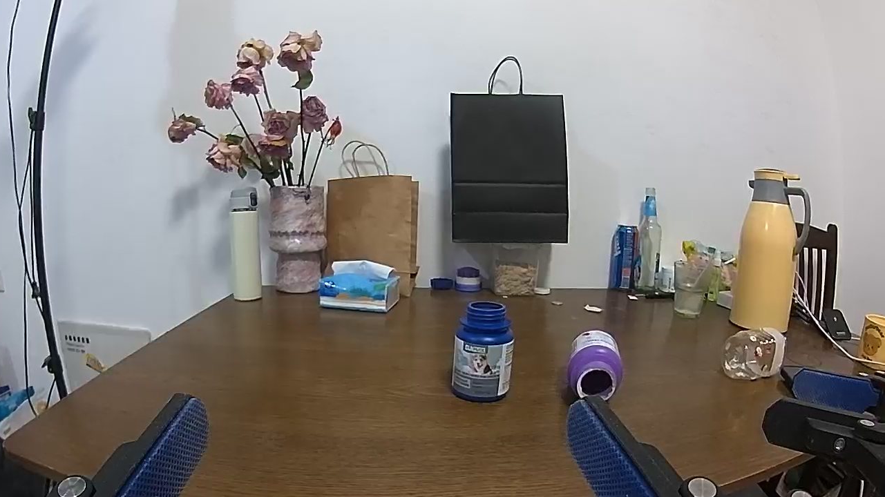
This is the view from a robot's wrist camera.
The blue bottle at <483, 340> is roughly 2.4 inches across.
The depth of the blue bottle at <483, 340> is 16.5 inches.
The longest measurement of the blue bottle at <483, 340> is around 4.2 inches.
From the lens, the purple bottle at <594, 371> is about 15.9 inches away.
